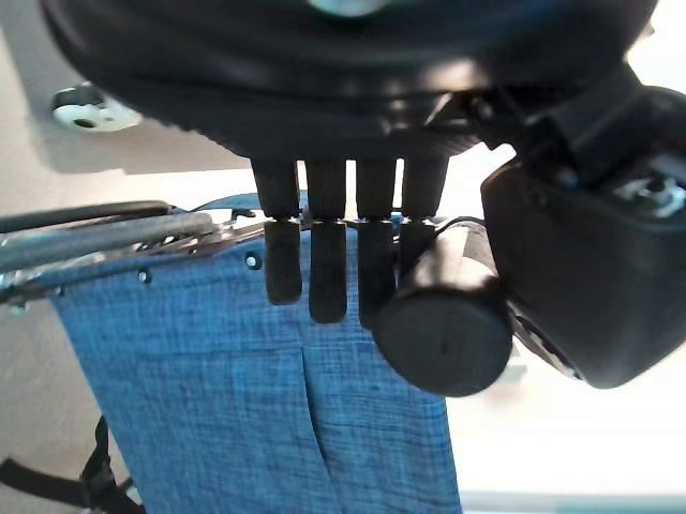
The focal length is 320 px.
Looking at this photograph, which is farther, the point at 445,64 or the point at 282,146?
the point at 282,146

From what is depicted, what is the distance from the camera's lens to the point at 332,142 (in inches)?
2.89

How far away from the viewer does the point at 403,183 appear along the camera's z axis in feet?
0.358

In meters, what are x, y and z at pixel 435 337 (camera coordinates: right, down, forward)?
(0.018, 0.016, 0.075)

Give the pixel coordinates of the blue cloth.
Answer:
(269, 419)

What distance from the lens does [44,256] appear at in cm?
21.9

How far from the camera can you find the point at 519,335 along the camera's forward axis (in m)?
0.085

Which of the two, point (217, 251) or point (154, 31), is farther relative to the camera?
point (217, 251)

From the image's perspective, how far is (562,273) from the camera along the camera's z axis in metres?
0.064

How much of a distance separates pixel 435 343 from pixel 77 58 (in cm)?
8.1

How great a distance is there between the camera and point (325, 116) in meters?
0.062

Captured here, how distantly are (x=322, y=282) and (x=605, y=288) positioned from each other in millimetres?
93

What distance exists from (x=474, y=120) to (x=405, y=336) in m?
0.048

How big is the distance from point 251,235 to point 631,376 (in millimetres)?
238

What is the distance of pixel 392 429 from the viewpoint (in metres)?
0.242

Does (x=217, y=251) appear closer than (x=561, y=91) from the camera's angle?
No

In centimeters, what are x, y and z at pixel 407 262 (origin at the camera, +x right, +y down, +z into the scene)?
(1.7, -0.2, 11.1)

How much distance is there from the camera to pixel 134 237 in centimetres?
24.0
